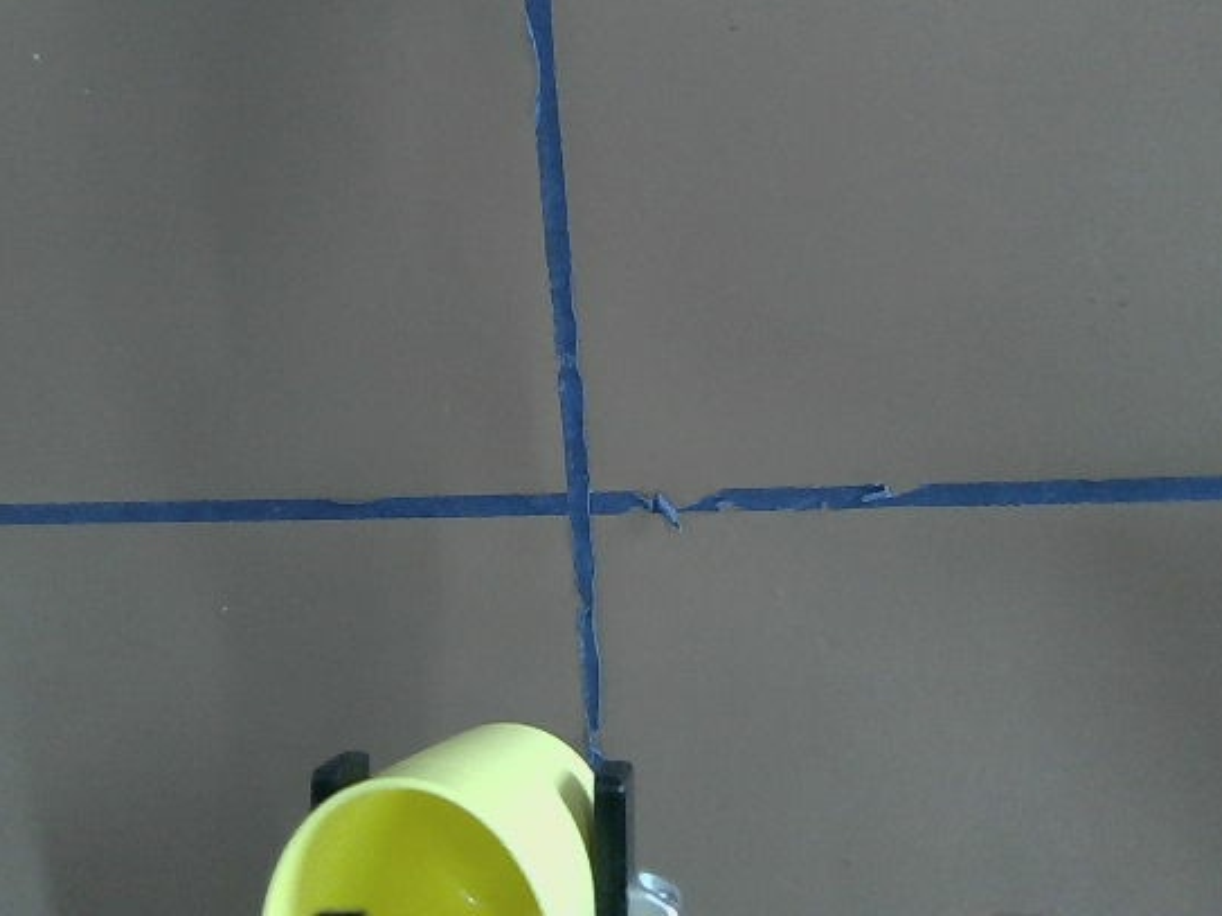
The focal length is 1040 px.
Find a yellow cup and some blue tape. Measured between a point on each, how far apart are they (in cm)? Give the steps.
Yellow cup: pixel (473, 858), depth ~ 26.2 cm
Blue tape: pixel (568, 442), depth ~ 43.5 cm
Difference across the image ~ 9.6 cm
Depth difference = 43.5 - 26.2 = 17.3 cm
Distance = sqrt(difference across the image**2 + depth difference**2) = sqrt(9.6**2 + 17.3**2) = 19.8 cm
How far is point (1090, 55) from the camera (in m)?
0.381
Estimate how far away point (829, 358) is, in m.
0.414
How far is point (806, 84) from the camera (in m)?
0.396
